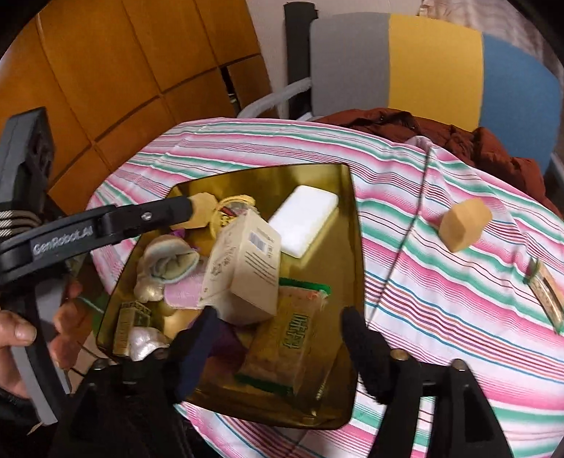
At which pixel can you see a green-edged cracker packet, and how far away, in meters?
(291, 344), 0.162 meters

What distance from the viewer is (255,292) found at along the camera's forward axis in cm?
17.3

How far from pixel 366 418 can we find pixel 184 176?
0.52m

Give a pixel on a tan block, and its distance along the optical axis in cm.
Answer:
(465, 229), 17.9 cm

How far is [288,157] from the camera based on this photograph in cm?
39.9

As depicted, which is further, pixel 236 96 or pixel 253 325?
pixel 236 96

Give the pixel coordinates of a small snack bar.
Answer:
(545, 293)

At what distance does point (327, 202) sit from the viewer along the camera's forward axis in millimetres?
267

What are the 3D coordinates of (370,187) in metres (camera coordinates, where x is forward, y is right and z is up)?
(0.308, 0.129, 0.062)

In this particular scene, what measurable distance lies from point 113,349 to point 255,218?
0.747 feet

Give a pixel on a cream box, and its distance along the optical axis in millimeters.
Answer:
(243,267), 176 millimeters

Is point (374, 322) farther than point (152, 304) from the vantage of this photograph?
No

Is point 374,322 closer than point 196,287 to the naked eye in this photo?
Yes

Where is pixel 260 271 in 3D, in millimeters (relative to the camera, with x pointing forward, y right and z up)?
(189, -18, -36)

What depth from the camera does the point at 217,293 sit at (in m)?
0.17

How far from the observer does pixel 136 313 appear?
8.17 inches

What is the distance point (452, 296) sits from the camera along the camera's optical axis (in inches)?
7.10

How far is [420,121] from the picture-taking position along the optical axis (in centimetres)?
63.8

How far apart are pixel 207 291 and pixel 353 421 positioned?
170mm

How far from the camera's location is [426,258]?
0.705ft

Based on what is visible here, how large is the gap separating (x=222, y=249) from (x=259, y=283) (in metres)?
0.05

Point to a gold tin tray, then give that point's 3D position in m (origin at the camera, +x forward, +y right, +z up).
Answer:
(272, 178), at (0.306, -0.012, 0.070)
